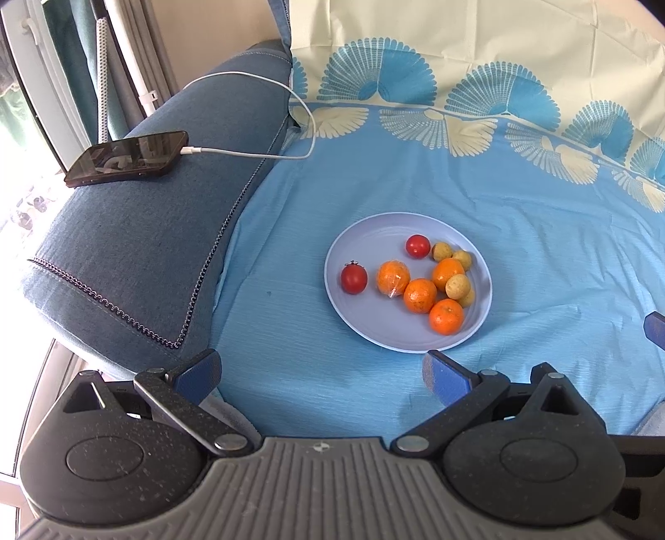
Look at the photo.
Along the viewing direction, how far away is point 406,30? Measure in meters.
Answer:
0.468 m
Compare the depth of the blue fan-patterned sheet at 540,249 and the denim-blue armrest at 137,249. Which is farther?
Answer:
the blue fan-patterned sheet
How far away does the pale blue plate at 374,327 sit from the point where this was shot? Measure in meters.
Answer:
0.317 m
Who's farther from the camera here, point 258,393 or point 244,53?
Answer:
point 244,53
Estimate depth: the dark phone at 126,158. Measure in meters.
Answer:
0.276 m
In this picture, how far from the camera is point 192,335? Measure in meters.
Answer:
0.296 m
